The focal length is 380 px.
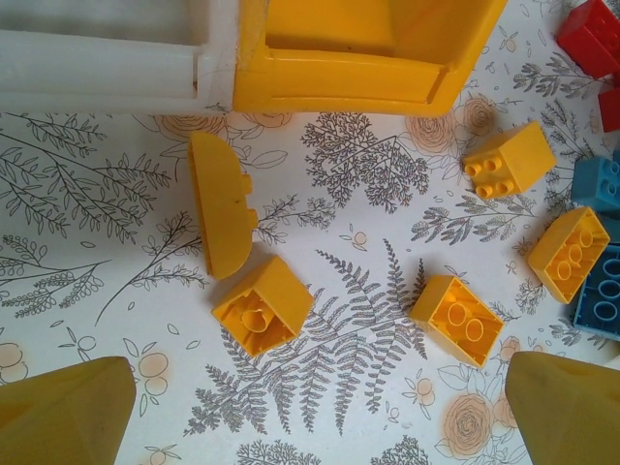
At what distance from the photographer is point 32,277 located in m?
0.162

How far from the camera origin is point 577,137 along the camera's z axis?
0.292 m

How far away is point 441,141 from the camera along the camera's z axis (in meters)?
0.244

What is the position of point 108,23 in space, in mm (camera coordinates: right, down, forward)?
(-97, -99, 176)

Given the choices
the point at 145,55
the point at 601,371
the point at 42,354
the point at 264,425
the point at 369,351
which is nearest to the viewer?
the point at 601,371

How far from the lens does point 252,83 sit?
159 mm

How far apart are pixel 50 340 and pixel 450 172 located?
237 millimetres

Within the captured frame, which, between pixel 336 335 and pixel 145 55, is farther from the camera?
pixel 336 335

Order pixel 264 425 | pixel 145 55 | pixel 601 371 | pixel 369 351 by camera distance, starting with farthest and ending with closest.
pixel 369 351, pixel 264 425, pixel 145 55, pixel 601 371

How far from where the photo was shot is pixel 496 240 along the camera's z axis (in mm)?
256

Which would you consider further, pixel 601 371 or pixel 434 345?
pixel 434 345

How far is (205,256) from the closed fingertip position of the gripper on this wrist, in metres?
0.106

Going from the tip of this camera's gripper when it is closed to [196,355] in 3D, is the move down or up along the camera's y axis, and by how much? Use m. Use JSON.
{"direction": "down", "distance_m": 0.025}

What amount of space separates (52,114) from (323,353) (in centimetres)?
17.5

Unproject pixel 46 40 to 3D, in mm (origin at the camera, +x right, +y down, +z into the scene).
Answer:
(-91, -65, 127)

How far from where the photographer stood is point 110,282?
172mm

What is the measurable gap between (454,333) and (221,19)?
195 mm

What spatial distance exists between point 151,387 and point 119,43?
5.79 inches

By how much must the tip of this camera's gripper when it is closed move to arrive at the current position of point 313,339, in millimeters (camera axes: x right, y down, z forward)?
(-2, 24, 112)

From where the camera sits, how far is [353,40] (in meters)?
0.220

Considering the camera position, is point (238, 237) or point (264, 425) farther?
point (264, 425)

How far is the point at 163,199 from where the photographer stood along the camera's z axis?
0.598ft

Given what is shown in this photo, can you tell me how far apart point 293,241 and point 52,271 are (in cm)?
11.2

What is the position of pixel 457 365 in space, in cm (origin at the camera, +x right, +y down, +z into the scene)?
(9.2, 8.5, 23.9)

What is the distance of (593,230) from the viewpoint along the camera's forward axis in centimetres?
26.5

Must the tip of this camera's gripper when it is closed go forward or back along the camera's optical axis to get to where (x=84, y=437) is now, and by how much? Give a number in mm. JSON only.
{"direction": "back", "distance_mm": 18}

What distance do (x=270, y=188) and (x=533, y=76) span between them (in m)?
0.222
